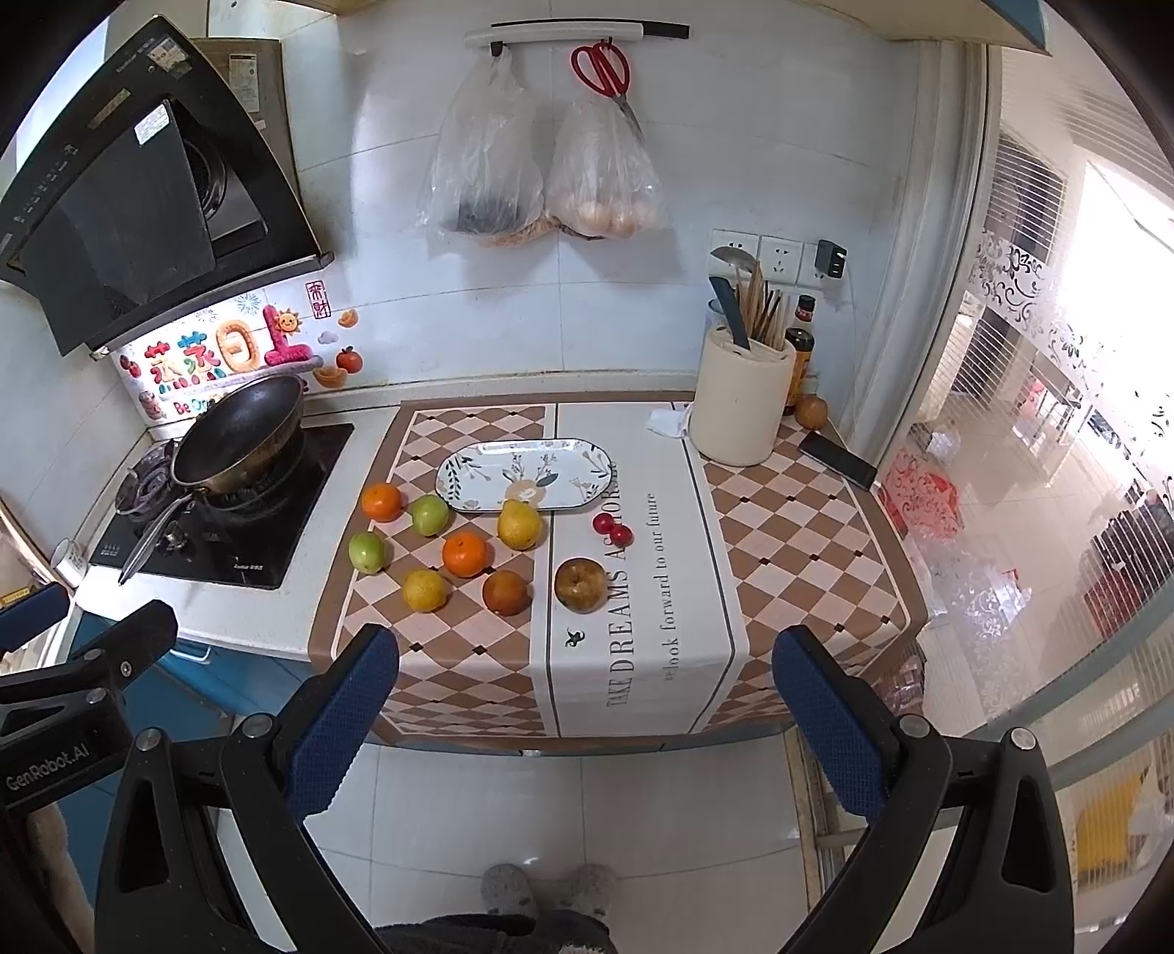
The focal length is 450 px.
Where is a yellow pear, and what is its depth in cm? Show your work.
Location: (519, 525)
Edges: (514, 549), (525, 502)
Span in pixels = sqrt((525 - 514)**2 + (549 - 502)**2) = 48 px
Real span ~ 6.4 cm
Distance from the camera = focal length * real span / span in pixels = 450 * 6.4 / 48 = 60.0 cm
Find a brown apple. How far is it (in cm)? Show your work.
Location: (580, 581)
Edges: (580, 558), (580, 612)
Span in pixels = 612 - 558 = 54 px
Real span ~ 6.7 cm
Distance from the camera = focal length * real span / span in pixels = 450 * 6.7 / 54 = 55.8 cm
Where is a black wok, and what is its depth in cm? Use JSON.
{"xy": [234, 442], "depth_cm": 71.0}
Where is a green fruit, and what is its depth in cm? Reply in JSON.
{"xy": [365, 548], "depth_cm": 57.2}
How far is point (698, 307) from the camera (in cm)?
77.6
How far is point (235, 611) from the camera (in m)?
0.536
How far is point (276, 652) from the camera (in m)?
0.509
